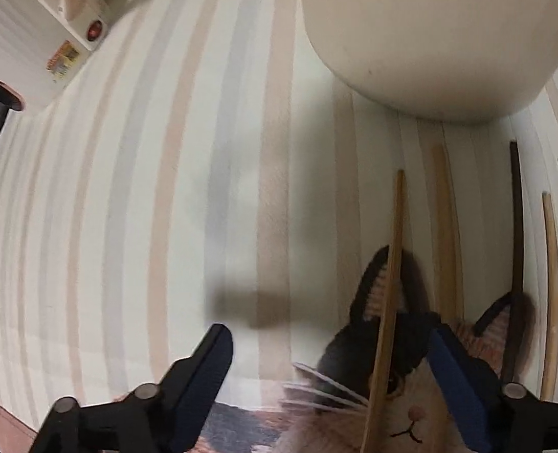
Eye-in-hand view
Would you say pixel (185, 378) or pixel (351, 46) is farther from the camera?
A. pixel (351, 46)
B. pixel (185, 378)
A. pixel (351, 46)
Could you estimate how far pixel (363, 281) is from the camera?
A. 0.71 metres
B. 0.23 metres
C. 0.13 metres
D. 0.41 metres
C. 0.13 metres
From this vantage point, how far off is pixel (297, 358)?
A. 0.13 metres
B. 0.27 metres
A. 0.13 metres
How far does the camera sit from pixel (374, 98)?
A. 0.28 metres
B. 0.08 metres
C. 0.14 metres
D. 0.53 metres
C. 0.14 metres
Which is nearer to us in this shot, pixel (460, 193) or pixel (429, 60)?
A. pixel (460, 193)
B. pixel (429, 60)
B. pixel (429, 60)
